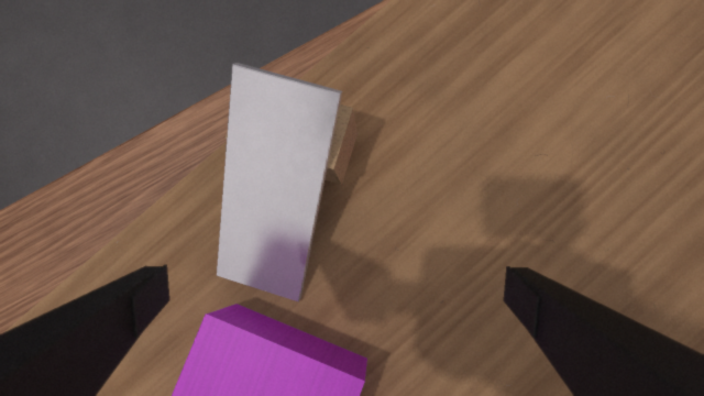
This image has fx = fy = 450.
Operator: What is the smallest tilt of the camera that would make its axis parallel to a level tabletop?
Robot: Roughly 82 degrees
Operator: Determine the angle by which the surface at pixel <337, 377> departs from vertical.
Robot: Roughly 89 degrees
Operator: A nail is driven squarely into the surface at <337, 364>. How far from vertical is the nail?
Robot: Roughly 89 degrees
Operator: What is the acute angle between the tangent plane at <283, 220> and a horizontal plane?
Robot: Roughly 35 degrees
